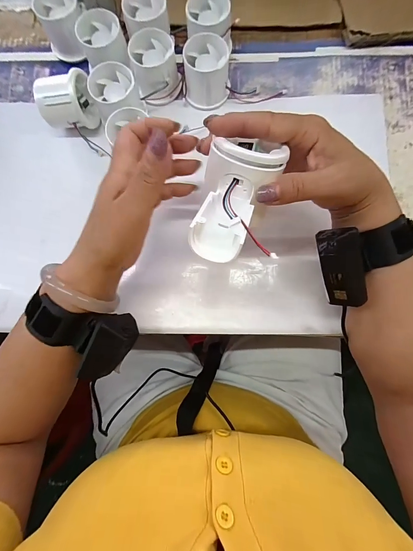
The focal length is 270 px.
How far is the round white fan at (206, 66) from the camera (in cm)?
31.9
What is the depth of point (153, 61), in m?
0.298
